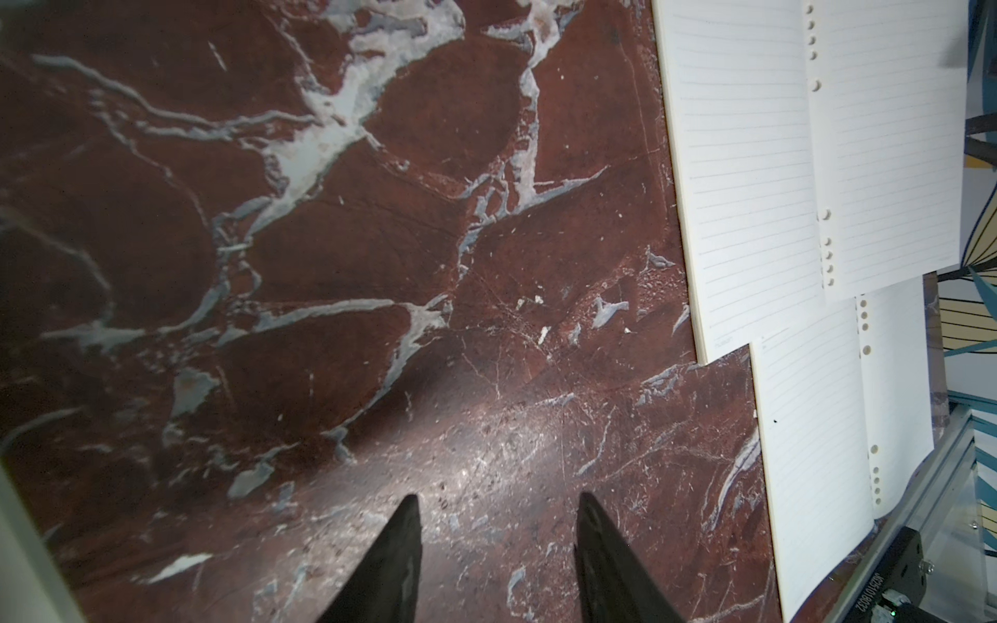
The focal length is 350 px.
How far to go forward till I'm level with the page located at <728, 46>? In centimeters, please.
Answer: It's 19 cm.
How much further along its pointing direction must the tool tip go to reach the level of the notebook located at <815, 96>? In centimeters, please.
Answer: Approximately 23 cm.
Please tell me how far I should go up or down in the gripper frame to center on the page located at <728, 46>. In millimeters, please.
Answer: It's 126 mm up in the gripper's frame.
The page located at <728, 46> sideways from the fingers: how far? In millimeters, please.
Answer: That's 141 mm right.
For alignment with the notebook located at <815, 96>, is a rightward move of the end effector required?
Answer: Yes
